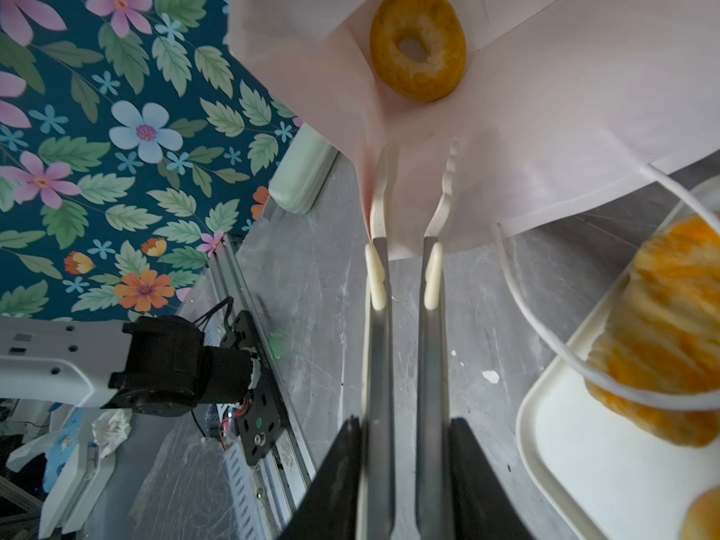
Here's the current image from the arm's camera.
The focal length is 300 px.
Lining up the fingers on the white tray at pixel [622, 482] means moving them 5.0 inches to the right and 3.9 inches down.
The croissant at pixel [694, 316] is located 6.0 inches from the end effector's fingertips.
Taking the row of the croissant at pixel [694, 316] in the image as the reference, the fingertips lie below it.
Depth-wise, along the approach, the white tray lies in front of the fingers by 1.5 inches.
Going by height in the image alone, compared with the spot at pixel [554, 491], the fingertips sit higher.
